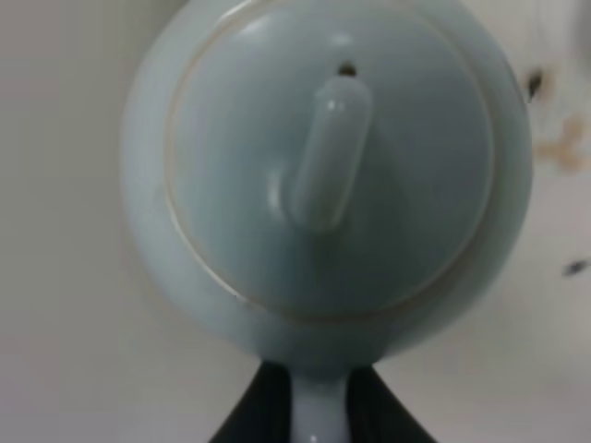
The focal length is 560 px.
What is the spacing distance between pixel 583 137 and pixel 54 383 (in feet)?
0.971

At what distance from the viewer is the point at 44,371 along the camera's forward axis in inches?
12.41

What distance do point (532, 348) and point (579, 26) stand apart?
5.96 inches

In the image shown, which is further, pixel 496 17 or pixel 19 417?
pixel 19 417

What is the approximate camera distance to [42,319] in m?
0.313

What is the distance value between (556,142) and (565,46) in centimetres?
4.1

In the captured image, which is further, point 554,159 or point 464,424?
point 464,424

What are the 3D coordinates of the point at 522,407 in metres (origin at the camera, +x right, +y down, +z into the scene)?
(0.116, 0.096, 0.289)

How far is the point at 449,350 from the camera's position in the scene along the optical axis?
311 millimetres

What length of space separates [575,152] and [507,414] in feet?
0.458

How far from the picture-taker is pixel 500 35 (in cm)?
26.1

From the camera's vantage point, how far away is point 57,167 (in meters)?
0.304

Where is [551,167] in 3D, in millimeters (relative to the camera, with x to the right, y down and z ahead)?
(117, -24, 258)

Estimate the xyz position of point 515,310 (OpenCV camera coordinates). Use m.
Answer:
(0.111, 0.045, 0.283)

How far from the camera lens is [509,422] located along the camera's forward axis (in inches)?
11.64

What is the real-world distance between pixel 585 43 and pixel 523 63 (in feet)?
0.088

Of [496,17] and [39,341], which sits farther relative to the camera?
[39,341]

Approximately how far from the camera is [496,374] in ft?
0.971

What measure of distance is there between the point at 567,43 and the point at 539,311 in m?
0.124

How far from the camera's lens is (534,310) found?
277 mm

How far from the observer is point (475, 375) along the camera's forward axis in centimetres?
30.4
